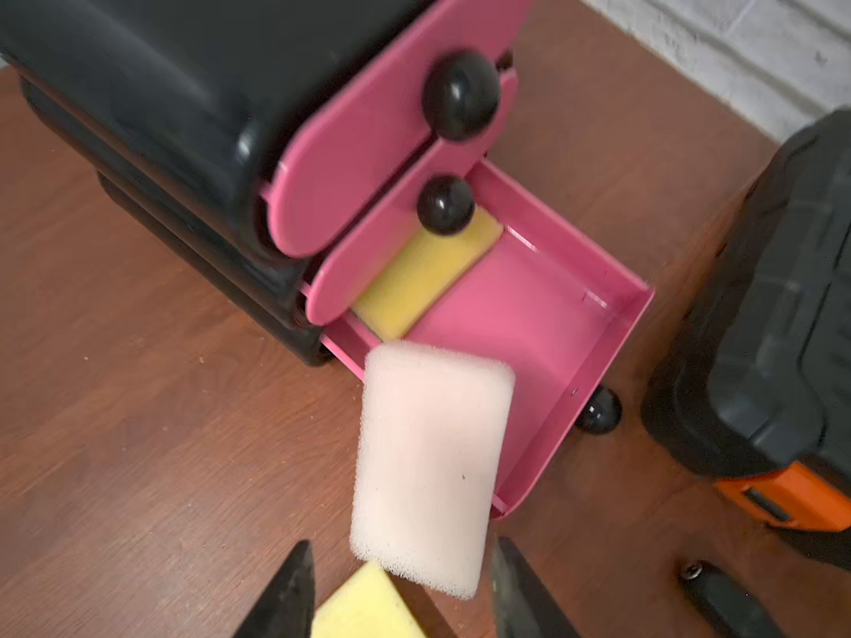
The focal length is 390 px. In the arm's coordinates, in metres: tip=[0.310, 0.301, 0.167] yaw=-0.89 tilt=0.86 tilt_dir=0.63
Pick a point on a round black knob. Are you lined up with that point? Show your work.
Round black knob: at (461, 99)
Spot straight below the gripper: (394, 539)
Offset right in the image ≈ 0.020 m
Offset up in the image ≈ 0.146 m
Image right, in the arm's axes = (cos(yaw), sin(yaw)) = (cos(-0.89), sin(-0.89)) = (0.629, -0.777)
Image up, in the arm's axes = (-sin(yaw), cos(yaw)) = (0.777, 0.629)
Move = offset right · image right + offset up · image up = 0.020 · (0.629, -0.777) + 0.146 · (0.777, 0.629) = (0.126, 0.076) m
New position = tip + move = (0.310, 0.301) + (0.126, 0.076) = (0.436, 0.377) m
Distance to move = √(0.126² + 0.076²) = 0.147 m
Lined up (within 0.02 m)? 0.147 ≥ 0.02, so no
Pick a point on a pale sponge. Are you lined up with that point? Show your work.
Pale sponge: at (438, 396)
Spot straight below the gripper: (394, 539)
Offset right in the image ≈ 0.019 m
Offset up in the image ≈ 0.058 m
Image right, in the arm's axes = (cos(yaw), sin(yaw)) = (cos(-0.89), sin(-0.89)) = (0.629, -0.777)
Image up, in the arm's axes = (-sin(yaw), cos(yaw)) = (0.777, 0.629)
Move = offset right · image right + offset up · image up = 0.019 · (0.629, -0.777) + 0.058 · (0.777, 0.629) = (0.057, 0.022) m
New position = tip + move = (0.310, 0.301) + (0.057, 0.022) = (0.367, 0.323) m
Distance to move = √(0.057² + 0.022²) = 0.061 m
Lined up (within 0.02 m)? 0.061 ≥ 0.02, so no
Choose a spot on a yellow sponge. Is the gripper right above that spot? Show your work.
Yellow sponge: at (434, 258)
Spot straight below the gripper: (394, 539)
Offset right in the image ≈ 0.026 m
Offset up in the image ≈ 0.163 m
Image right, in the arm's axes = (cos(yaw), sin(yaw)) = (cos(-0.89), sin(-0.89)) = (0.629, -0.777)
Image up, in the arm's axes = (-sin(yaw), cos(yaw)) = (0.777, 0.629)
Move = offset right · image right + offset up · image up = 0.026 · (0.629, -0.777) + 0.163 · (0.777, 0.629) = (0.143, 0.082) m
New position = tip + move = (0.310, 0.301) + (0.143, 0.082) = (0.453, 0.383) m
Distance to move = √(0.143² + 0.082²) = 0.165 m
Lined up (within 0.02 m)? 0.165 ≥ 0.02, so no
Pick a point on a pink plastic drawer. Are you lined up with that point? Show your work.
Pink plastic drawer: at (546, 307)
Spot straight below the gripper: (394, 539)
Offset right in the image ≈ 0.110 m
Offset up in the image ≈ 0.140 m
Image right, in the arm's axes = (cos(yaw), sin(yaw)) = (cos(-0.89), sin(-0.89)) = (0.629, -0.777)
Image up, in the arm's axes = (-sin(yaw), cos(yaw)) = (0.777, 0.629)
Move = offset right · image right + offset up · image up = 0.110 · (0.629, -0.777) + 0.140 · (0.777, 0.629) = (0.178, 0.003) m
New position = tip + move = (0.310, 0.301) + (0.178, 0.003) = (0.488, 0.304) m
Distance to move = √(0.178² + 0.003²) = 0.178 m
Lined up (within 0.02 m)? 0.178 ≥ 0.02, so no
